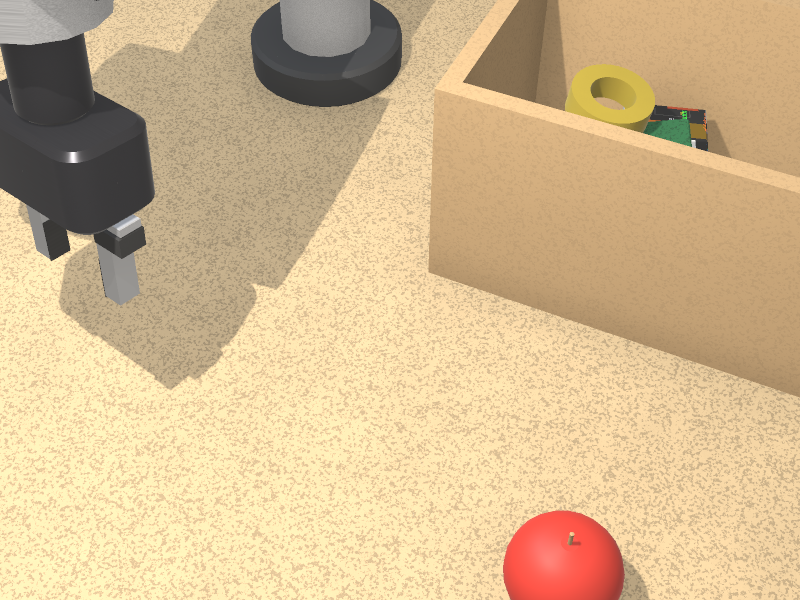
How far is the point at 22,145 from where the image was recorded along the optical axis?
58.3cm

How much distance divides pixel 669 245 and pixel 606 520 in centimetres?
17.8

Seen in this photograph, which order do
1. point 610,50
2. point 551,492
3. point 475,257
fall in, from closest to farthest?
point 551,492 < point 475,257 < point 610,50

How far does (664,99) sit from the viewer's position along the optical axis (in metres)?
0.862

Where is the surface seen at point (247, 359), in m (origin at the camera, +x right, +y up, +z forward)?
(-0.106, -0.041, 0.775)

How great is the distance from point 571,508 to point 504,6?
0.341 m

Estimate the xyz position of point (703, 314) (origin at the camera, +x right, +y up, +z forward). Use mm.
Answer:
(202, -10, 740)

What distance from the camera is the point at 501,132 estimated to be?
2.316ft

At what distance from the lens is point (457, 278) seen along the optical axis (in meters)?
0.822

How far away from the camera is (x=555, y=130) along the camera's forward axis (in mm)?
686

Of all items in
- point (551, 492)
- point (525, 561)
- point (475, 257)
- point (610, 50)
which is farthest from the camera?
point (610, 50)

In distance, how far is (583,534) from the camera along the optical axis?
61.5 centimetres

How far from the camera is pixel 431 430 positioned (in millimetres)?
736

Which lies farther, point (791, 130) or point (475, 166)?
point (791, 130)

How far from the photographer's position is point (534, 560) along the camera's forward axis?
23.98 inches

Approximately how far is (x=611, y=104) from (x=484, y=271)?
191mm

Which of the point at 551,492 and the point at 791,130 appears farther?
the point at 791,130

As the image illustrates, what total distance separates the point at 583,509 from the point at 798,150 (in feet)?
1.116

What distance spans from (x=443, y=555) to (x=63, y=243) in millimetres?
301

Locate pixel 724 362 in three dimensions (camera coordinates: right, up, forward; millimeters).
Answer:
(222, -43, 763)

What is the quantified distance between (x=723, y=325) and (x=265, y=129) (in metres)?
0.418

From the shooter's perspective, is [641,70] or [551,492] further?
[641,70]

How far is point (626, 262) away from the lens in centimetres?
73.8
